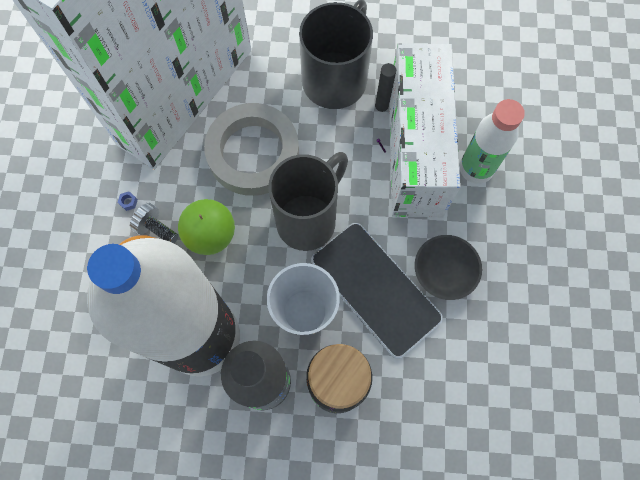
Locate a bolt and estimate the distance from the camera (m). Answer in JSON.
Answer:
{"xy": [151, 223], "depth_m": 0.697}

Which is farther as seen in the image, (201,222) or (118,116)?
(201,222)

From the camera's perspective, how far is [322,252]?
70.6cm

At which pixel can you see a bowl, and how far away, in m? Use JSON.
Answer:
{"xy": [448, 267], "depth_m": 0.704}

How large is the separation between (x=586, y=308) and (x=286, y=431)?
369 mm

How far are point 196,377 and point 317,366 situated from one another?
0.543ft

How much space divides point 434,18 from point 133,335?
601mm

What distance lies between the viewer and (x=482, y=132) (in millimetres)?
650

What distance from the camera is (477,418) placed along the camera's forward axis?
2.157 ft

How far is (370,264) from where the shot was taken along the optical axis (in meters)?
0.701

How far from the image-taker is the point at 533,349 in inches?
26.76

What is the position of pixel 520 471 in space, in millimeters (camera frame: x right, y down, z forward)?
(213, 246, 641)

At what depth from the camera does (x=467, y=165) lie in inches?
28.21

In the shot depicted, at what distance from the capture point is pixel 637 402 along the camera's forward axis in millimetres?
662

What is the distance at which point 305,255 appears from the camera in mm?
713

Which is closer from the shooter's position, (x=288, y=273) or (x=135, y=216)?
(x=288, y=273)

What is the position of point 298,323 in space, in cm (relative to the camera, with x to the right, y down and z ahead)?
(-2.4, 9.5, 68.5)

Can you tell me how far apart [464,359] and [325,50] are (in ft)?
1.398

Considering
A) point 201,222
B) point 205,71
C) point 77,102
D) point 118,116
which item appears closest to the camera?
point 118,116
